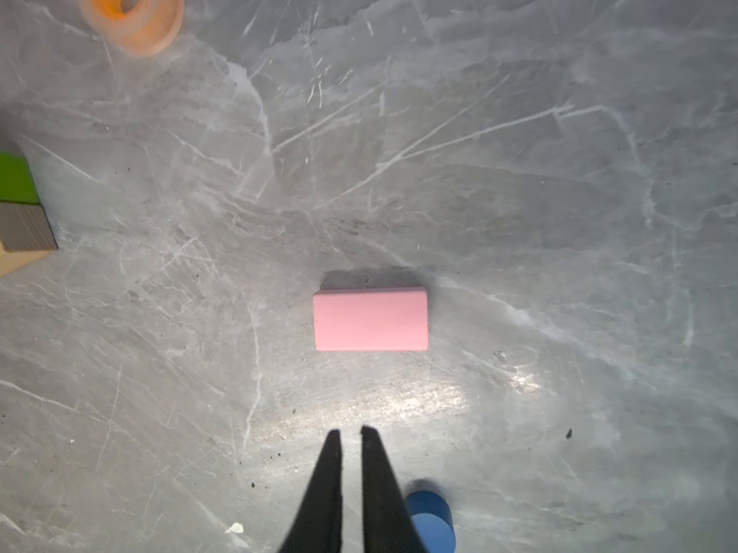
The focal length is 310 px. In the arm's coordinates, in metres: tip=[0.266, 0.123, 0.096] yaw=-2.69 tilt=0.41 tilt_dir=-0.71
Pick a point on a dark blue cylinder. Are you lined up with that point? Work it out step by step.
Dark blue cylinder: pixel (429, 522)
Where the gripper would land: (374, 347)
Error right in the picture ≈ 0.031 m
Error up in the picture ≈ -0.084 m
Picture right, in the arm's axes = (cos(yaw), sin(yaw)) = (cos(-2.69), sin(-2.69)) = (-0.900, -0.436)
Picture up, in the arm's axes = (-sin(yaw), cos(yaw)) = (0.436, -0.900)
Move = error right × picture right + error up × picture up = 0.031 × (-0.900, -0.436) + (-0.084) × (0.436, -0.900) = (-0.065, 0.062) m
New position = tip + move = (0.266, 0.123) + (-0.065, 0.062) = (0.201, 0.185) m
Length of the move = √((-0.065)² + 0.062²) = 0.090 m
Lined up (within 0.02 m)? 0.090 ≥ 0.02, so no
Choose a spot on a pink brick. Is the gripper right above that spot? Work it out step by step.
Pink brick: pixel (369, 319)
Where the gripper would land: (374, 347)
Error right in the picture ≈ -0.002 m
Error up in the picture ≈ 0.020 m
Picture right, in the arm's axes = (cos(yaw), sin(yaw)) = (cos(-2.69), sin(-2.69)) = (-0.900, -0.436)
Picture up, in the arm's axes = (-sin(yaw), cos(yaw)) = (0.436, -0.900)
Move = error right × picture right + error up × picture up = -0.002 × (-0.900, -0.436) + 0.020 × (0.436, -0.900) = (0.011, -0.017) m
New position = tip + move = (0.266, 0.123) + (0.011, -0.017) = (0.277, 0.106) m
Length of the move = √(0.011² + (-0.017)²) = 0.02025 m
Lined up (within 0.02 m)? 0.02025 ≥ 0.02, so no
